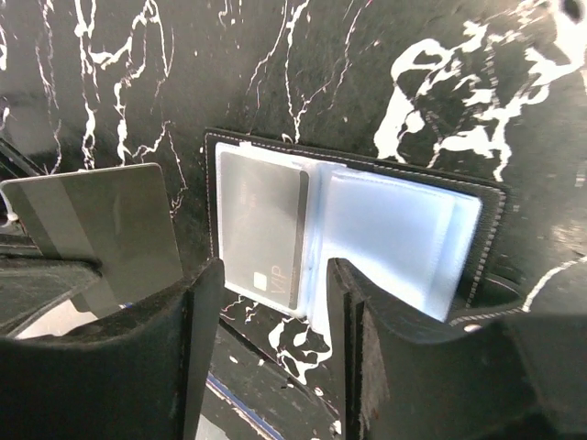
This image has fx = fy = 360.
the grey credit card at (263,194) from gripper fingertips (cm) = 5.3
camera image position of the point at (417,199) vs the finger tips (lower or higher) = higher
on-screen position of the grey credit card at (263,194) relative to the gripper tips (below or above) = above
